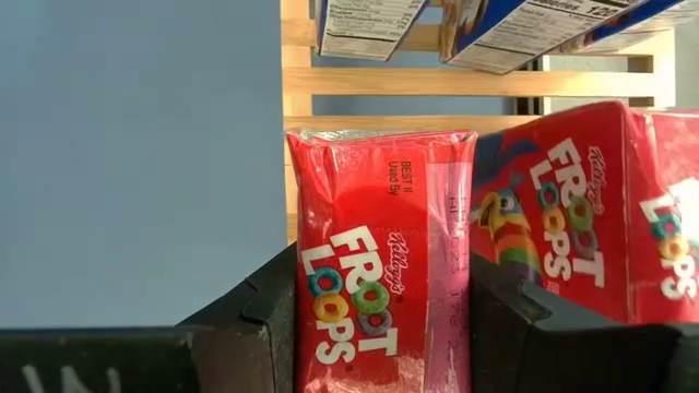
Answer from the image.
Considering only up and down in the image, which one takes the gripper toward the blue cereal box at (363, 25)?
up
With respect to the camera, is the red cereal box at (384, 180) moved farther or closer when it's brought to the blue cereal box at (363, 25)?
farther
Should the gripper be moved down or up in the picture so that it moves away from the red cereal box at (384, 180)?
down
